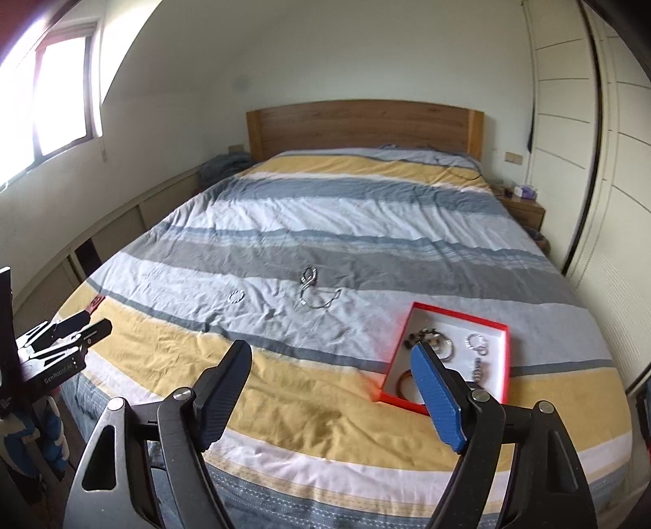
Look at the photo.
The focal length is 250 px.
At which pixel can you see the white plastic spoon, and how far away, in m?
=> This photo doesn't show any white plastic spoon.
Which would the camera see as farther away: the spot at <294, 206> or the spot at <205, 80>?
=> The spot at <205, 80>
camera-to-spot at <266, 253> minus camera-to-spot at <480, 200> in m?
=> Roughly -0.347 m
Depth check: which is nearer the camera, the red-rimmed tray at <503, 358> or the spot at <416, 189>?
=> The red-rimmed tray at <503, 358>
